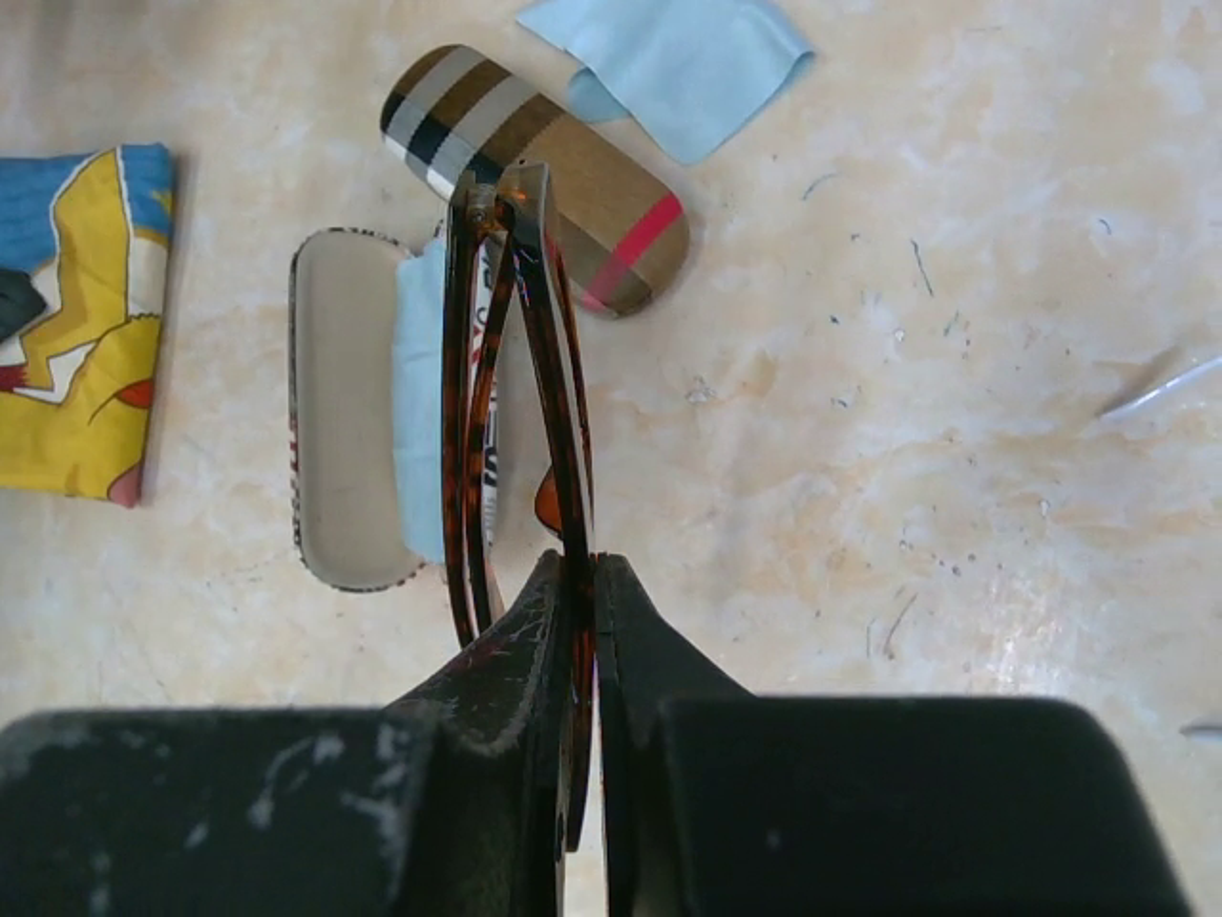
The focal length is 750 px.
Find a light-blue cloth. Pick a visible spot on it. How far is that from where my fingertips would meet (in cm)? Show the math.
Where the fingertips would meet: at (592, 566), depth ≈ 14.9 cm
Light-blue cloth: at (422, 276), depth ≈ 34.0 cm
Forward = object depth - fingertip depth = 34.0 - 14.9 = 19.1 cm
Right of the fingertips ≈ -8.2 cm
Down from the fingertips ≈ -10.6 cm
Total distance = √(forward² + right² + down²) = √(19.1² + (-8.2)² + (-10.6)²) = 23.3 cm
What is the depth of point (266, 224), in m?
0.390
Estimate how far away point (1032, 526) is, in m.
0.278
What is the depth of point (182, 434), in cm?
39.3
